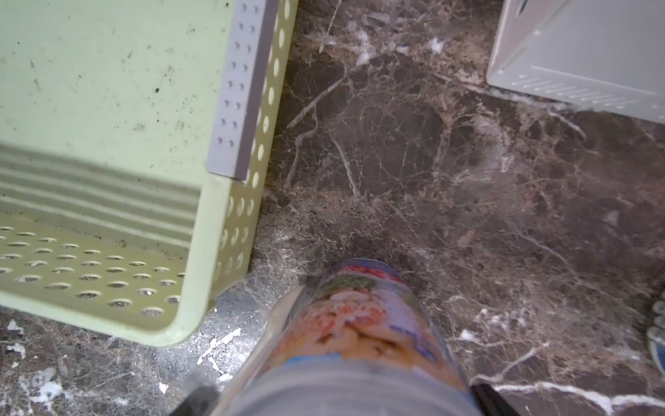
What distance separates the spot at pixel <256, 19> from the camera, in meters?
0.11 m
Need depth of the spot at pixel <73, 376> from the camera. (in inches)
8 in
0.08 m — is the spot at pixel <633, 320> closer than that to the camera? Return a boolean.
false
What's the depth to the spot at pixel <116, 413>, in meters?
0.21 m
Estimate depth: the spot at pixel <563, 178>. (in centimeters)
18 cm
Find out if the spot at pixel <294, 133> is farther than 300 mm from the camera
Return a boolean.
false
